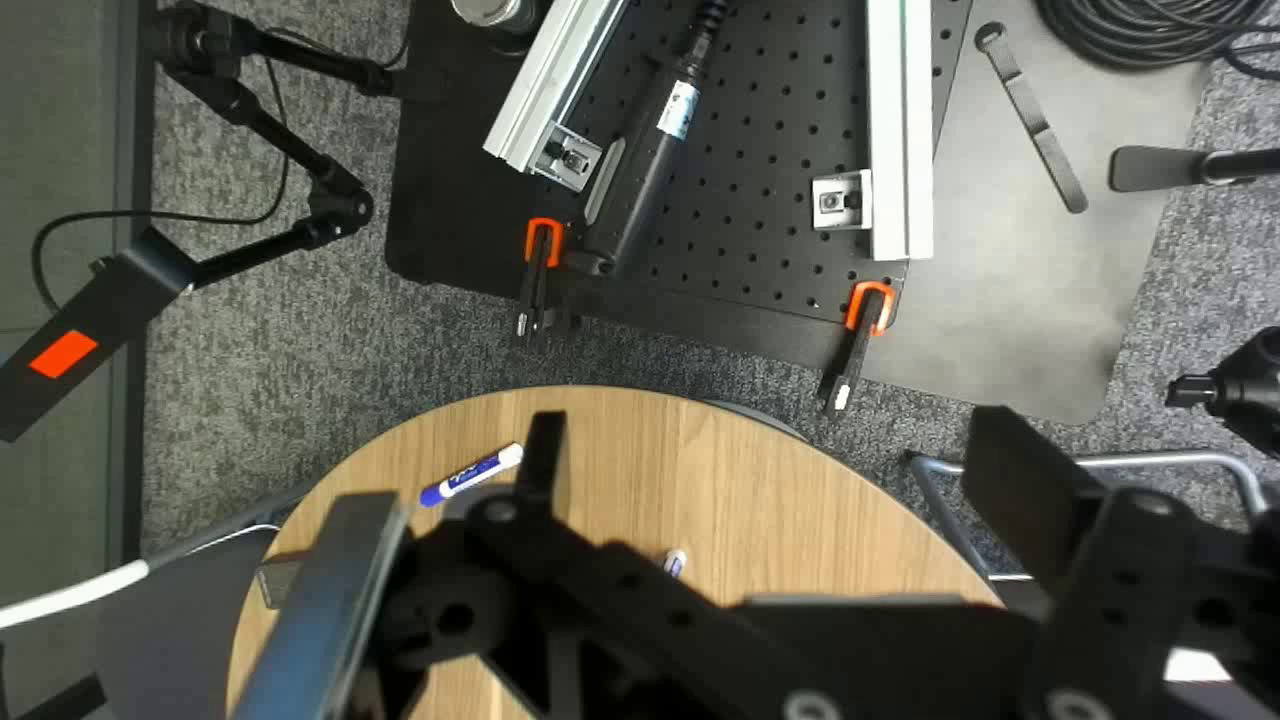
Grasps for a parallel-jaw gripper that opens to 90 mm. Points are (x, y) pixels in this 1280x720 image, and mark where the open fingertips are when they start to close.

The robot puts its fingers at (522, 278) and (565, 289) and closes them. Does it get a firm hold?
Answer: Yes

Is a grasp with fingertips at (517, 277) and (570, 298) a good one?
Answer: Yes

